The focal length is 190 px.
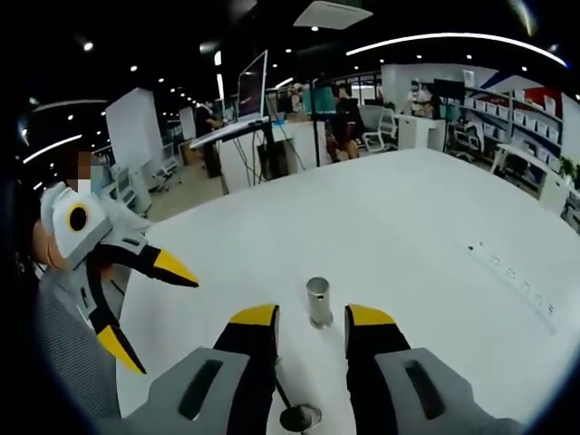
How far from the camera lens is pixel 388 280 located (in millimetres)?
223

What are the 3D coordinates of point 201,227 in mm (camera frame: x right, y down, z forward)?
(-221, 12, 387)

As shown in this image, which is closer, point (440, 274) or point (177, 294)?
point (440, 274)

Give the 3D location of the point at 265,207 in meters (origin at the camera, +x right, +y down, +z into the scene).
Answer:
(-0.081, -0.033, 0.424)

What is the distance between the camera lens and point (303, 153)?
204.6 centimetres

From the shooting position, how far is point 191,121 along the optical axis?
366.8cm

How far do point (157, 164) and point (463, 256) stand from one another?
419.2 cm

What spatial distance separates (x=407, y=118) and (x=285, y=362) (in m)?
3.571

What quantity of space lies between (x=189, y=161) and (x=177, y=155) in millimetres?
389

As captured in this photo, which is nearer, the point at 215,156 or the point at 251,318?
the point at 251,318

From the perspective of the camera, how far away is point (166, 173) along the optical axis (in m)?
3.092

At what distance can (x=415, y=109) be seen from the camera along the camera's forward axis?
10.697ft

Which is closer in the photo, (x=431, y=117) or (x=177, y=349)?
(x=177, y=349)

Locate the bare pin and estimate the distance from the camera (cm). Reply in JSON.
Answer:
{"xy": [318, 303], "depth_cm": 15.7}

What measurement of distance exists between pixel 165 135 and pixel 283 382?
16.289 feet

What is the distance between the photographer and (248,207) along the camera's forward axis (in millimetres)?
434

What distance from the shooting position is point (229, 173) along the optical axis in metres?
1.886

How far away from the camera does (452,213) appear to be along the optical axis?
317 mm
